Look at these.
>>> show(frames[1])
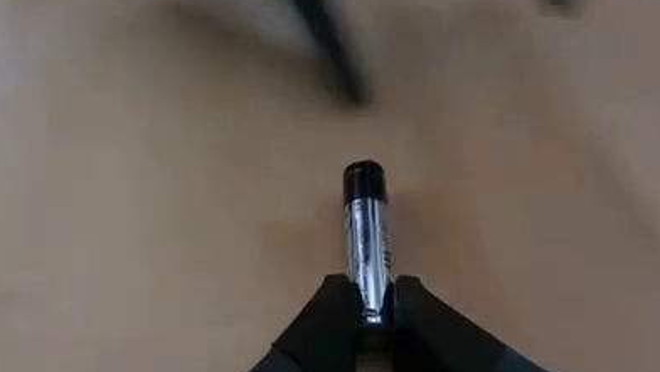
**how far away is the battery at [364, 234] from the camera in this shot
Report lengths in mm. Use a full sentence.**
From where the picture was taken, the battery at [364, 234] is about 113 mm away.

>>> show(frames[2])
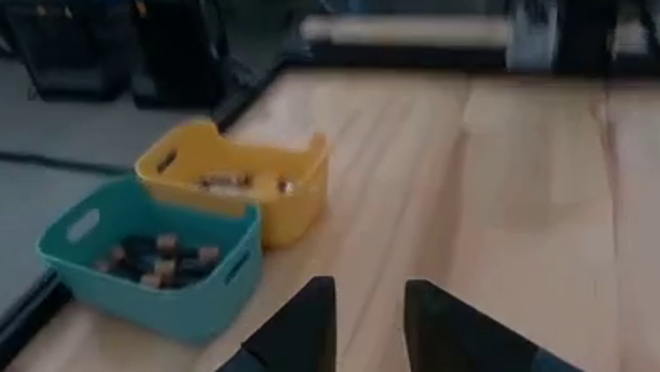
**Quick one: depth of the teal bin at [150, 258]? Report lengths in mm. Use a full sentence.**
The teal bin at [150, 258] has a depth from the camera of 424 mm.

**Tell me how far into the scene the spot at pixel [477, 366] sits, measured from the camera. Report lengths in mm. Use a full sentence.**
The spot at pixel [477, 366] is at a depth of 69 mm.

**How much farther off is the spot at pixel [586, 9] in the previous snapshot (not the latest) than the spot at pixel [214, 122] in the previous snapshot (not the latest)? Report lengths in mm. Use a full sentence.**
Along the viewing axis, the spot at pixel [586, 9] in the previous snapshot (not the latest) lies beyond the spot at pixel [214, 122] in the previous snapshot (not the latest) by 39 mm.

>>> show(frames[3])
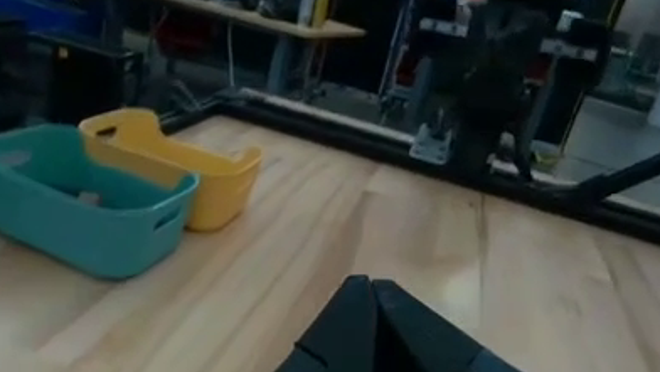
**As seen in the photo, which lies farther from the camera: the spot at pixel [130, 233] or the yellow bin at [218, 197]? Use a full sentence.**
For the spot at pixel [130, 233] versus the yellow bin at [218, 197], the deeper object is the yellow bin at [218, 197].

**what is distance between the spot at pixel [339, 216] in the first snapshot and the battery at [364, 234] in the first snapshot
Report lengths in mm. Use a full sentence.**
As the crow flies, the spot at pixel [339, 216] in the first snapshot to the battery at [364, 234] in the first snapshot is 14 mm.

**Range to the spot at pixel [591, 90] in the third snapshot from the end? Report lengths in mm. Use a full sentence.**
The range from the camera to the spot at pixel [591, 90] in the third snapshot from the end is 158 mm.

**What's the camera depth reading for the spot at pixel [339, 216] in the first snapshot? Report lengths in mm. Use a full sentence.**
The z-distance from the camera to the spot at pixel [339, 216] in the first snapshot is 127 mm.

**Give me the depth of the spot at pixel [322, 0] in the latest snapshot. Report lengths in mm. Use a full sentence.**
The spot at pixel [322, 0] in the latest snapshot lies at roughly 2590 mm from the camera.

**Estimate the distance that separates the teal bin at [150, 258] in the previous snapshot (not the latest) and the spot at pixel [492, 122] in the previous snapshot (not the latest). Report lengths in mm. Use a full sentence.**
The vector from the teal bin at [150, 258] in the previous snapshot (not the latest) to the spot at pixel [492, 122] in the previous snapshot (not the latest) has a length of 361 mm.

